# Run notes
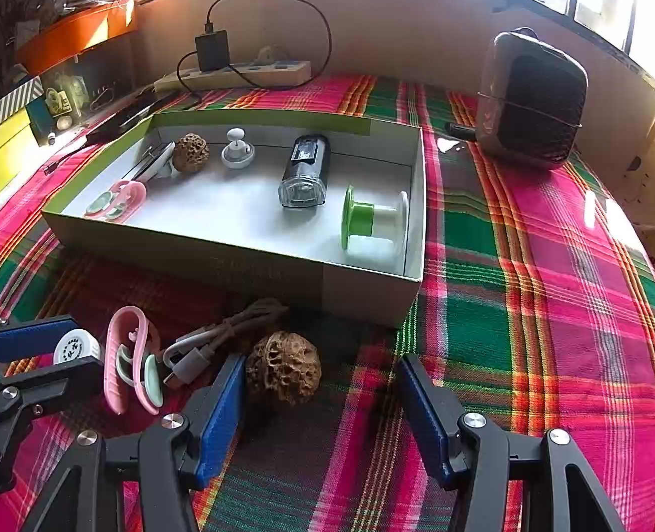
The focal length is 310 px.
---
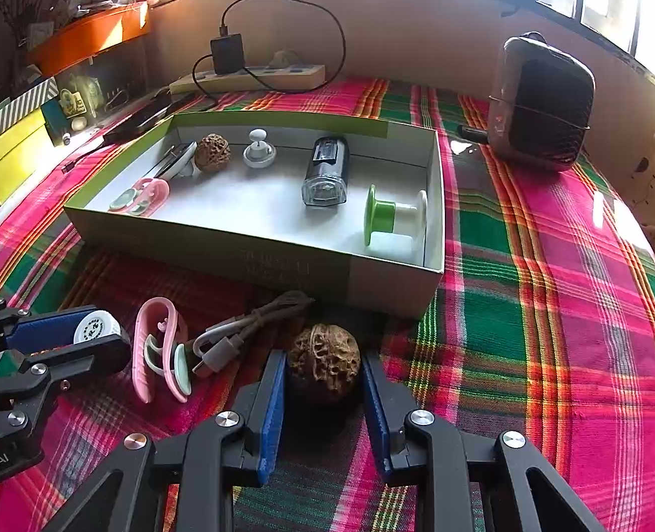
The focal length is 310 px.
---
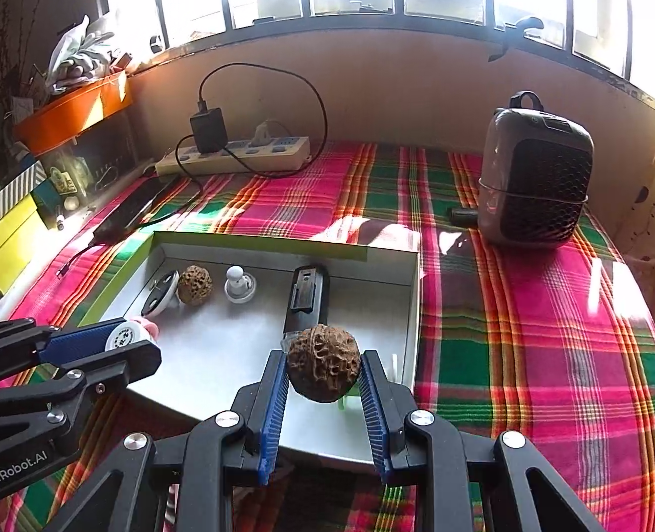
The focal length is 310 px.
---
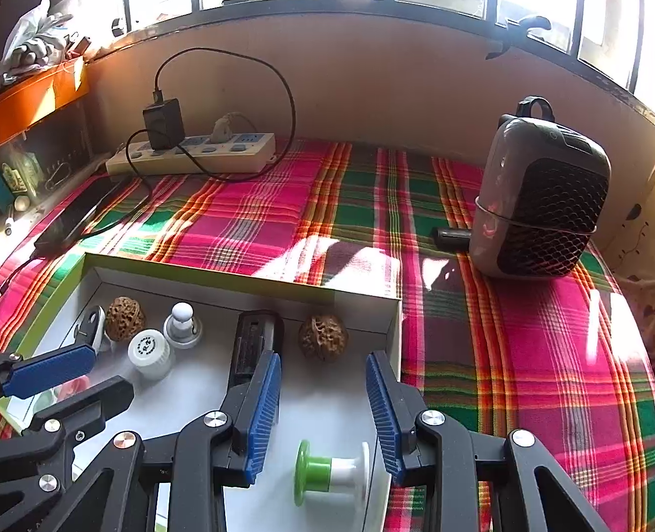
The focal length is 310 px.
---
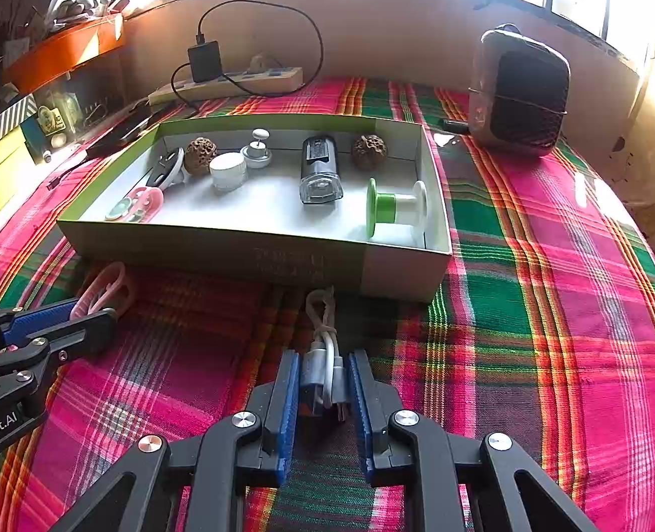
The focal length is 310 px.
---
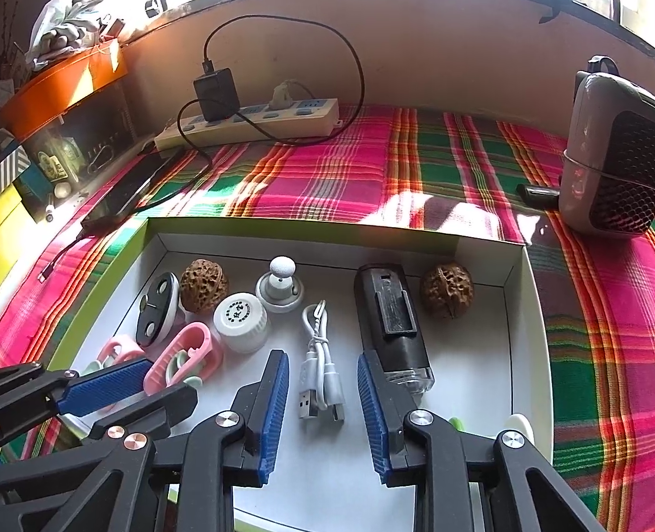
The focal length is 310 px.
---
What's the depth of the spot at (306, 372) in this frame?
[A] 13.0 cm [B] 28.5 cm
A

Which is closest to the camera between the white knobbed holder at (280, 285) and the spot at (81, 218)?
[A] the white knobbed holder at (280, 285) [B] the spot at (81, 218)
A

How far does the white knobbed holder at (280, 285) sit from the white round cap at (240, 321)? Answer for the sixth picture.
2.7 cm.

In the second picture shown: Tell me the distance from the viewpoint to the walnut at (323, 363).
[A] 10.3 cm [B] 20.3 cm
A

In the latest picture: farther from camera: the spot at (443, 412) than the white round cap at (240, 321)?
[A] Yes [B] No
B

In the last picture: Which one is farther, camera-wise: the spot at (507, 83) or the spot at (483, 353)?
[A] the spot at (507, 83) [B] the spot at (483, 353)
A

